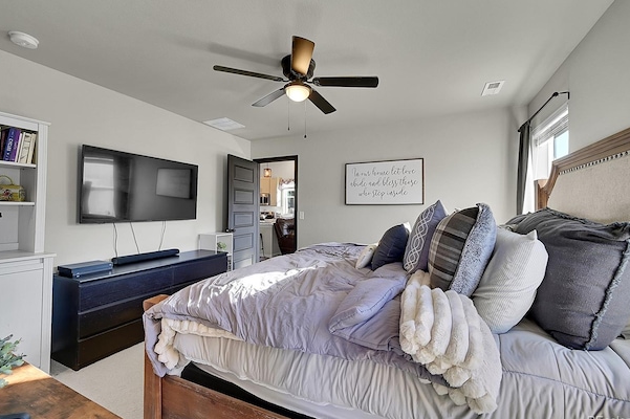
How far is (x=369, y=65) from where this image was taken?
2.35 metres

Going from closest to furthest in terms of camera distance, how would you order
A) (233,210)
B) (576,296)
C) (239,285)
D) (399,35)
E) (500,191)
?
(576,296), (239,285), (399,35), (500,191), (233,210)

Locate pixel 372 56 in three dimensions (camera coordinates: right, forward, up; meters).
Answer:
(0.48, 2.21, 1.27)

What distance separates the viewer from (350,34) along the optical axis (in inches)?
76.1

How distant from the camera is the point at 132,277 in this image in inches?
98.7

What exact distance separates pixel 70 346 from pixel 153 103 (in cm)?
264

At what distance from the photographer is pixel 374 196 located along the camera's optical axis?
13.2 feet

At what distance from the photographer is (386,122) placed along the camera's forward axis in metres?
3.87

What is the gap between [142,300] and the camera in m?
2.62

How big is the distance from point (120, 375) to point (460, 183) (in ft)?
13.2

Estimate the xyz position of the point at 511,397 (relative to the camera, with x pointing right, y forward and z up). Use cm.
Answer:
(58, 79, -55)

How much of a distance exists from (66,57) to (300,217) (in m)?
3.26

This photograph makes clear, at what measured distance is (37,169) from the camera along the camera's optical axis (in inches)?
83.9

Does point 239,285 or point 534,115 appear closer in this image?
point 239,285

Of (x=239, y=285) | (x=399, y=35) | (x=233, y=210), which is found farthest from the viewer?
(x=233, y=210)

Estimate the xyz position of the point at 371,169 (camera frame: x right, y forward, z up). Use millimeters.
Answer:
(858, 4028, 609)

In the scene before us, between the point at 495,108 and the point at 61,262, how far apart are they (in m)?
5.04

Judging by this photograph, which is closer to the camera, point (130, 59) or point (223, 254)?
point (130, 59)

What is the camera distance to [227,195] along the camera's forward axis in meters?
4.33

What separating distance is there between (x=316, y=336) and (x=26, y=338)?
234 centimetres

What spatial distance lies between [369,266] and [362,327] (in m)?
0.99

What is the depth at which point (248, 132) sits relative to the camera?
4.49 meters

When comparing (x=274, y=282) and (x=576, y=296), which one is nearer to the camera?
(x=576, y=296)
